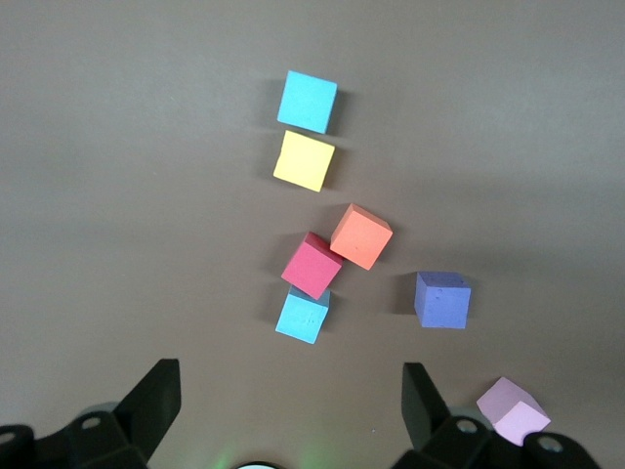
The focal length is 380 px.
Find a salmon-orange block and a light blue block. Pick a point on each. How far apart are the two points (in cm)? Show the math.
Salmon-orange block: pixel (361, 236), depth ~ 48.9 cm
Light blue block: pixel (309, 97), depth ~ 44.9 cm
Offset in the image plane ~ 17.9 cm
Depth offset = 48.9 - 44.9 = 4.0 cm
Distance = sqrt(offset in the image plane**2 + depth offset**2) = sqrt(17.9**2 + 4.0**2) = 18.3 cm
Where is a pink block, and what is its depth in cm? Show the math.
Pixel: (313, 266)
Opposite edges: (299, 289), (328, 244)
Size in pixels = sqrt((328 - 299)**2 + (289 - 244)**2) = 54 px
Physical size ~ 7.5 cm
Distance from the camera = focal length * physical size / size in pixels = 380 * 7.5 / 54 = 52.8 cm
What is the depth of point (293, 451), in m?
0.663
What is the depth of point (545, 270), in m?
0.553
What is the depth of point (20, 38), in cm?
50.4
